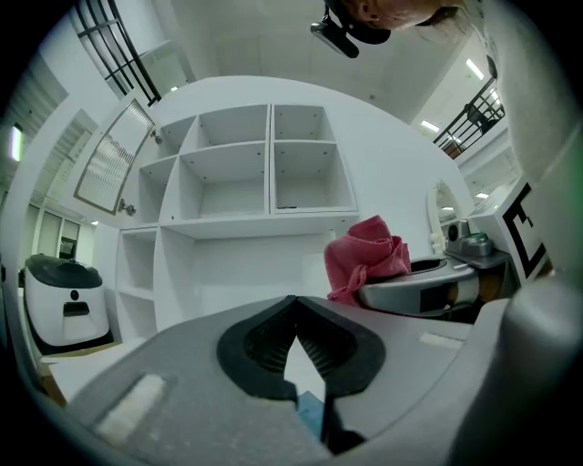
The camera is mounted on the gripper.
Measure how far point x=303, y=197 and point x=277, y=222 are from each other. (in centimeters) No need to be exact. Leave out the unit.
30
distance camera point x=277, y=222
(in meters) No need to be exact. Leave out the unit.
0.43
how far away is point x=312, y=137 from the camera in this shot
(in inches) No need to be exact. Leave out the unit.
29
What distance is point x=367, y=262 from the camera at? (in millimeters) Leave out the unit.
106
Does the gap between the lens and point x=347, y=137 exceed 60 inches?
no
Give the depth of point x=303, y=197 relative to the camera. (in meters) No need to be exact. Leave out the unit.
0.67
